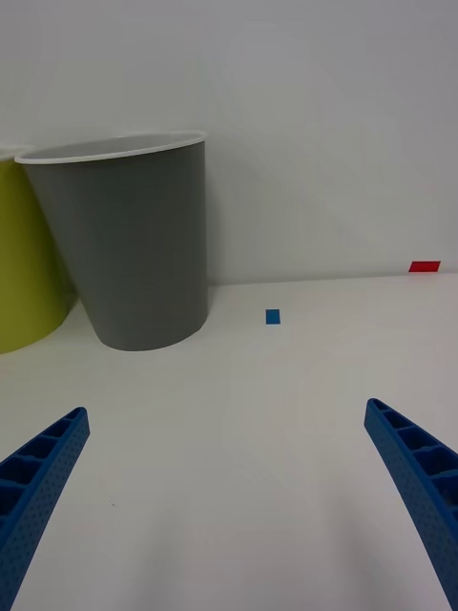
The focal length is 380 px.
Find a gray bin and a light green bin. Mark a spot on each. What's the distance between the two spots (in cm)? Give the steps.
Gray bin: at (138, 248), depth ~ 38.7 cm
Light green bin: at (24, 258), depth ~ 45.6 cm
Difference in the image plane ~ 15.7 cm
Depth difference = 45.6 - 38.7 = 6.9 cm
Distance = sqrt(difference in the image plane**2 + depth difference**2) = sqrt(15.7**2 + 6.9**2) = 17.1 cm
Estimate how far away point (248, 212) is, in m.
0.552
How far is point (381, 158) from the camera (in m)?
0.502
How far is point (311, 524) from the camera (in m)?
0.263
